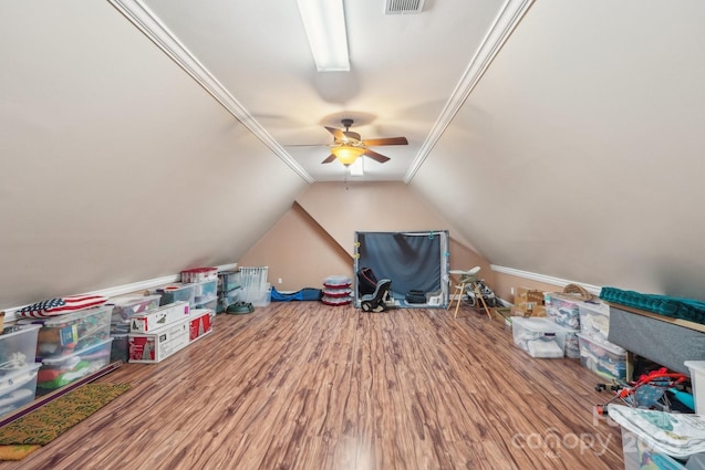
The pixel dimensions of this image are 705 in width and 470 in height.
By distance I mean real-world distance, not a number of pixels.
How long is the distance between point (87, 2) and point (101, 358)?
10.5 ft

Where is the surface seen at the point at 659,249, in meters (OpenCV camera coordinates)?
(2.38, 0.11, 2.19)

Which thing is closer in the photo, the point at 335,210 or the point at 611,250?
the point at 611,250

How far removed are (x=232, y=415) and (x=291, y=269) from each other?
175 inches

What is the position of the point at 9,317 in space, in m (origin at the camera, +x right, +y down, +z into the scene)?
(-3.05, 0.74, 2.52)

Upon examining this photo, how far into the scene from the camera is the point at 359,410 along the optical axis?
2.29 m

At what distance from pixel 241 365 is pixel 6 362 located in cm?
184

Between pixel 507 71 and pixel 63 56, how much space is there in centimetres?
264

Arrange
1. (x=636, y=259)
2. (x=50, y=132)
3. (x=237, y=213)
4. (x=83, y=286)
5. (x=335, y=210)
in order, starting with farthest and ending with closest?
(x=335, y=210) > (x=237, y=213) > (x=83, y=286) > (x=636, y=259) > (x=50, y=132)

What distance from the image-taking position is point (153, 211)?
2.93 meters

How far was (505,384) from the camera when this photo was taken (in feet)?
8.78

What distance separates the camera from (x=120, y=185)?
2355 millimetres

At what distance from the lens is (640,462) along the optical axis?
1547 millimetres

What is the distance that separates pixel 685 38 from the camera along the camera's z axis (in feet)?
3.90

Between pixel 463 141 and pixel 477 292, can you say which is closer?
pixel 463 141

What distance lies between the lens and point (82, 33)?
1487mm

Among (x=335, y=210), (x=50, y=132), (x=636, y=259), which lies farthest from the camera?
(x=335, y=210)

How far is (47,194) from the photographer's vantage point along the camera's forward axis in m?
1.97

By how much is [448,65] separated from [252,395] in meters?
3.19

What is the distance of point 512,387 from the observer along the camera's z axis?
8.58 feet

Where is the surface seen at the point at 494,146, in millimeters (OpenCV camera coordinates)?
(1350, -844, 2695)

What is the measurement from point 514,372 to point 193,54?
397 cm
